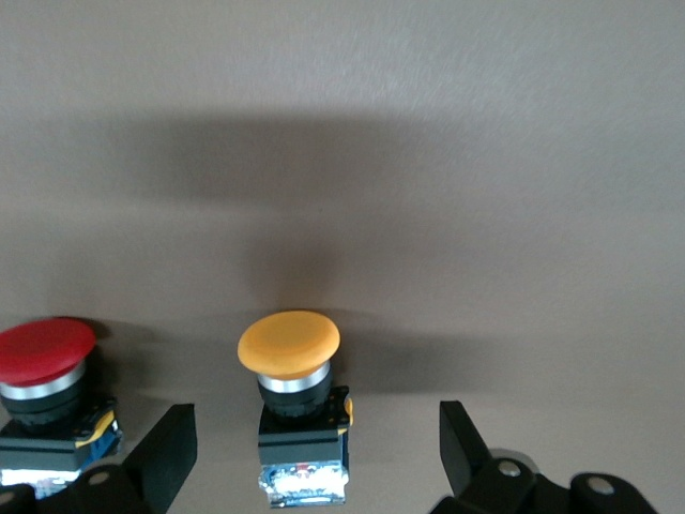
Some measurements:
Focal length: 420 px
Estimate the distance from the camera to the point at [421, 62]. Measure in centimetres.
14.6
closer one? the point at [279, 174] / the point at [191, 358]
point at [279, 174]
How distant is the point at [250, 146] from the point at [641, 163] (centimetres)?
14.9
How far would I have to move to get from the point at [537, 60] to the point at [279, 174] in a straight line (centimetres)?
10.2
Compute the norm of the vector from the point at [421, 62] to the point at [537, 129]. Measure in centimetres.
5.0
Estimate the distance from the camera to the point at [537, 60]. Measure in centimetres.
14.6
Looking at this photo, what's the depth of the point at [537, 129] (centimetres)?
15.3
For this image, determine the depth of the point at [250, 146]. Measure in centimetres.
15.6
